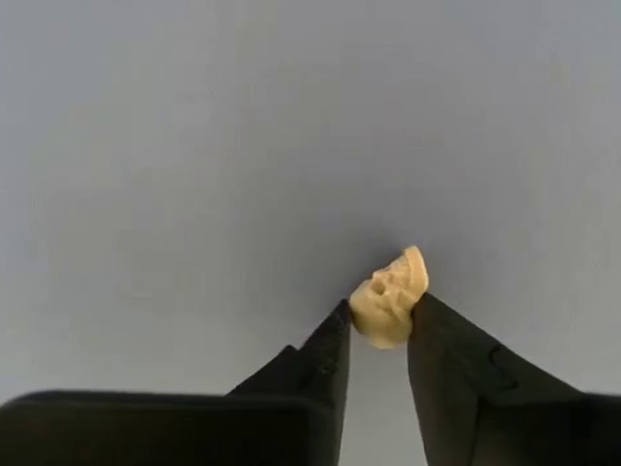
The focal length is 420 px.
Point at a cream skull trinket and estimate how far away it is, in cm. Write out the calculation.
Pixel: (389, 299)
Edges: (360, 333), (427, 273)
Size in the image = sqrt((427 - 360)^2 + (333 - 273)^2) = 90 px
Real size ≈ 2.1 cm
Depth = focal length * real size / size in the image = 420 * 2.1 / 90 = 9.8 cm
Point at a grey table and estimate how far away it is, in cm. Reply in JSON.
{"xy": [98, 155], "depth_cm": 9.4}
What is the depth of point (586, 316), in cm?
10.9
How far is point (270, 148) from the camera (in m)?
0.095
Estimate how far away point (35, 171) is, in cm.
9.5
